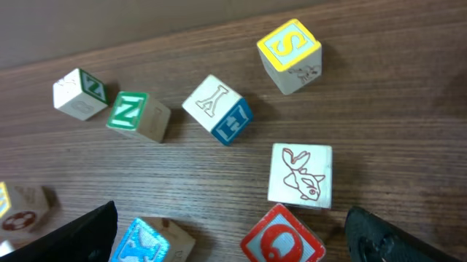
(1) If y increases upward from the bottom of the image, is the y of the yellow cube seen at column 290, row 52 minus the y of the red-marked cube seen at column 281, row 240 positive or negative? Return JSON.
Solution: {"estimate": "positive"}
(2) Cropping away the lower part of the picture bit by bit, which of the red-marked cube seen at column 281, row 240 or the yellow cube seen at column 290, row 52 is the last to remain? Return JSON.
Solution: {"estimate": "the yellow cube"}
